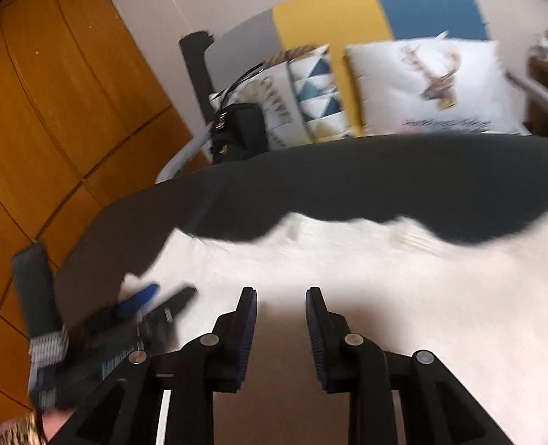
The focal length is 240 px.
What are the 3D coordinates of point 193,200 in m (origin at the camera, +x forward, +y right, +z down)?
(0.415, -0.144, -0.040)

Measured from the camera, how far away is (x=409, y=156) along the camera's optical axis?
0.25 m

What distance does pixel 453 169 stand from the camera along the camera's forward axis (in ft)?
0.68

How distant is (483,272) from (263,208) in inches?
9.85

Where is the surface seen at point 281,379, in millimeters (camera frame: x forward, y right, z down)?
(130, 5, 100)

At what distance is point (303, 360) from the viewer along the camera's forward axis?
5.32 inches

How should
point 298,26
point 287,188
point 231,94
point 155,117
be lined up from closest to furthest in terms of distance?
point 287,188 → point 298,26 → point 231,94 → point 155,117

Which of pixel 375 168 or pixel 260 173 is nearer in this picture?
pixel 375 168

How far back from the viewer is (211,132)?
32.90 inches

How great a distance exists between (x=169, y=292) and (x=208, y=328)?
7.1cm

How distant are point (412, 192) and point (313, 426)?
0.725ft

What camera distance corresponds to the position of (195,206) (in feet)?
1.29

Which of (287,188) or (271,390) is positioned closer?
(271,390)

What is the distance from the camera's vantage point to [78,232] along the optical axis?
2.666ft

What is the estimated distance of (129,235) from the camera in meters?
0.45

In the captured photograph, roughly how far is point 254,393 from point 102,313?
0.567 feet

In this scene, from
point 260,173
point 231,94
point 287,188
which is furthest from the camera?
point 231,94

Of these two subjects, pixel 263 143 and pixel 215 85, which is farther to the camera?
pixel 215 85

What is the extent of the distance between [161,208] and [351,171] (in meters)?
0.38

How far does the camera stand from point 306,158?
34.7cm

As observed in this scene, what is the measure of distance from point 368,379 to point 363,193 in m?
0.21

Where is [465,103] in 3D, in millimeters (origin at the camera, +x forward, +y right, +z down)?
(438, 517, -331)

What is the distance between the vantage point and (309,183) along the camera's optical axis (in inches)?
11.65
